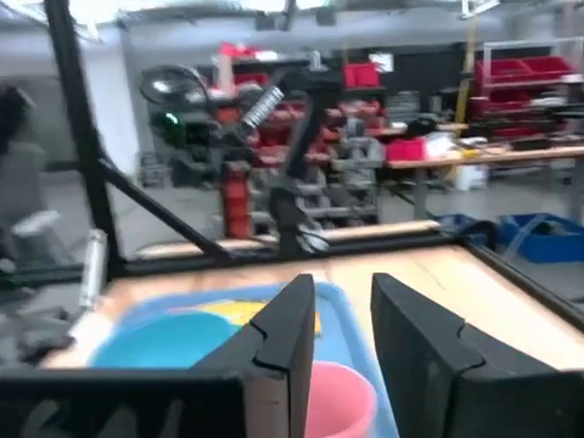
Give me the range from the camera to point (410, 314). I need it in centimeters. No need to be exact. 8
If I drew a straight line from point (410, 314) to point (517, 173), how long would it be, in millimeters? 5071
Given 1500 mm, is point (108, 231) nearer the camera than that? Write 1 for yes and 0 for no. 1
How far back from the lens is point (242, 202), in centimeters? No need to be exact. 282
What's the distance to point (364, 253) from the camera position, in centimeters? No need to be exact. 82
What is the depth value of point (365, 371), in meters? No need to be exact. 0.46
